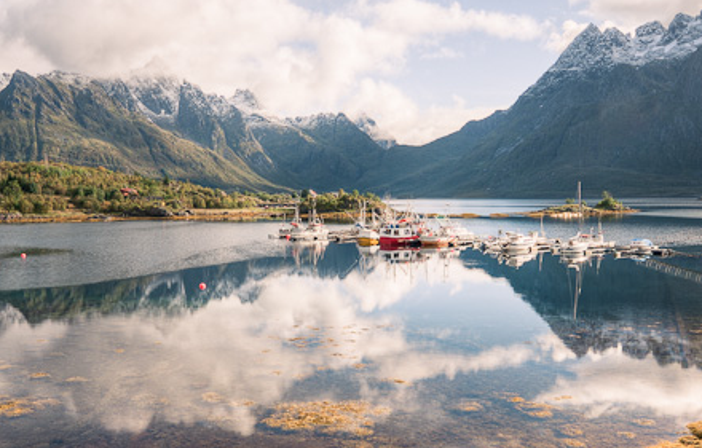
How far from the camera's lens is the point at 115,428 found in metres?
21.6

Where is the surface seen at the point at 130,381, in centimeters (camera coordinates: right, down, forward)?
(-1031, 751, 2743)

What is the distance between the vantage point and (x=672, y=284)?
210 feet

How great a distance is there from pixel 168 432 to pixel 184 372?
321 inches

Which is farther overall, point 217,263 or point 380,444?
point 217,263

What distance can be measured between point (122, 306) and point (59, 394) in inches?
906

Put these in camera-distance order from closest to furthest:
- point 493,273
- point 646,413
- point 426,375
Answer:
point 646,413
point 426,375
point 493,273

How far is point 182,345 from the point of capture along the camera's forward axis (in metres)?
35.1

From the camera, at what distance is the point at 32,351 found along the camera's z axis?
33.0 m

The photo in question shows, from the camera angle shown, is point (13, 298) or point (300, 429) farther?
point (13, 298)

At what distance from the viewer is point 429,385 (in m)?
28.0

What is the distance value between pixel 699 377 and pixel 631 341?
801 centimetres

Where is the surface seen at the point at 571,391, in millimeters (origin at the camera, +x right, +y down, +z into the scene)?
(9743, 7662, 27075)

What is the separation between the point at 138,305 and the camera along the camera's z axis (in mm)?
48602

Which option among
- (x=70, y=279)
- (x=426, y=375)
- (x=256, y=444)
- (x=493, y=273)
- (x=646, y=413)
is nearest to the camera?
(x=256, y=444)

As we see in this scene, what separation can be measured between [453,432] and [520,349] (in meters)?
14.7

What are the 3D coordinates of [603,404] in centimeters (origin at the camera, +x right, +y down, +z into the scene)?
(1044, 770, 2532)

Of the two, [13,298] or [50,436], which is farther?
[13,298]

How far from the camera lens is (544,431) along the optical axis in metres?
22.2

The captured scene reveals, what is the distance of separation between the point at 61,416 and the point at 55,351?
11590 millimetres

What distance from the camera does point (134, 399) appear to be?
24875 millimetres

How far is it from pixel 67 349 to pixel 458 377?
21.5m

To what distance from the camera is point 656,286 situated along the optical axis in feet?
207
